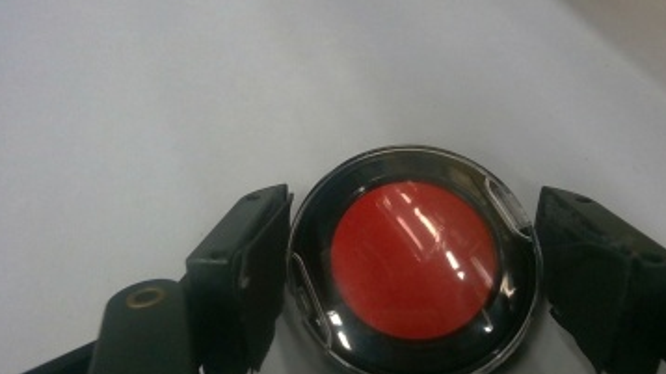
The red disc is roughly 3.4 cm across.
